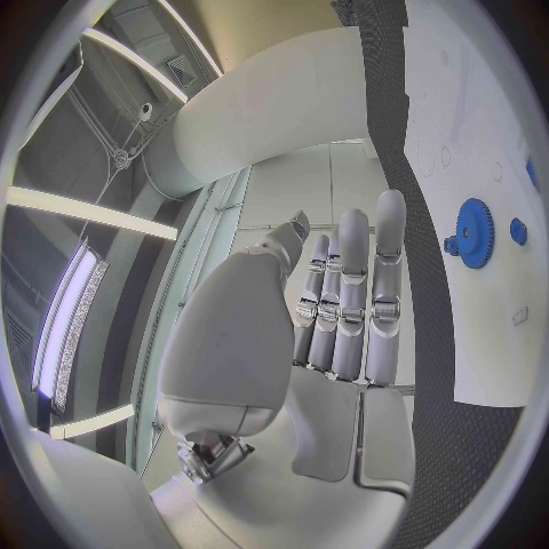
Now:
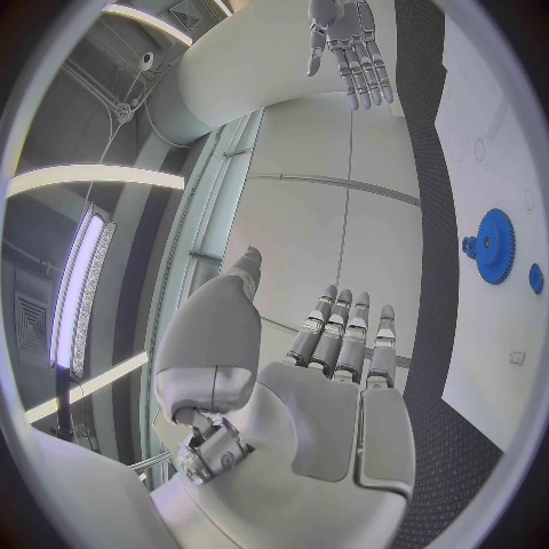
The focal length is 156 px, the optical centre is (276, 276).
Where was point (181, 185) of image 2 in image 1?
[173, 236]
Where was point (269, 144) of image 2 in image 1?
[257, 198]
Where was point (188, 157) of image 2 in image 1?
[180, 210]
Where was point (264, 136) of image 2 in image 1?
[252, 191]
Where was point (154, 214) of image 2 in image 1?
[146, 263]
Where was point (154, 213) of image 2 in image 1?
[146, 262]
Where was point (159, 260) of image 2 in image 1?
[149, 309]
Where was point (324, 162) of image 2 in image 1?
[308, 211]
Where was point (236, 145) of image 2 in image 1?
[226, 200]
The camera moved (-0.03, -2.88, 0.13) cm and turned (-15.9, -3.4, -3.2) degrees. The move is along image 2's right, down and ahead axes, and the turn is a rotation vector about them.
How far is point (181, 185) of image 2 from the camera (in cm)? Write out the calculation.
In image 1: (173, 236)
Lens distortion: too large to triangulate
Depth: about 115.5 cm
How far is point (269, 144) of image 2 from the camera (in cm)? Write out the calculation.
In image 1: (257, 198)
Lens distortion: too large to triangulate
Depth: about 125.1 cm
